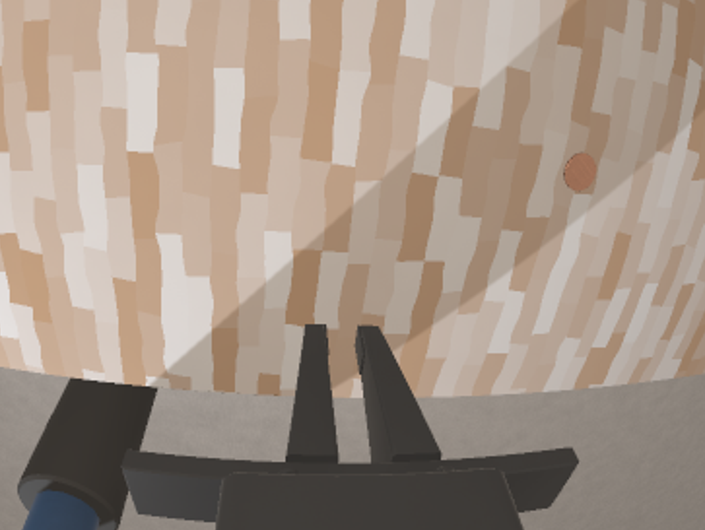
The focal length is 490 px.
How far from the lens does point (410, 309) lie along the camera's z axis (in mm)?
279

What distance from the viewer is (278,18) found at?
0.653ft

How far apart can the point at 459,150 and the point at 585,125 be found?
0.256 ft

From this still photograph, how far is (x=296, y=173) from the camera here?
234 mm

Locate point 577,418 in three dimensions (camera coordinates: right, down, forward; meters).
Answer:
(0.792, 0.532, 1.523)

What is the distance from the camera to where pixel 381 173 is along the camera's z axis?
0.240 metres

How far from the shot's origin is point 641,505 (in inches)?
77.88

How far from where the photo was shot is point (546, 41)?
219 millimetres

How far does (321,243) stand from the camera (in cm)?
25.2

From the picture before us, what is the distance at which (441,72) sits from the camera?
22.1cm

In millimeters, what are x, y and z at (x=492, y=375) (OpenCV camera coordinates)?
(94, 74, 313)
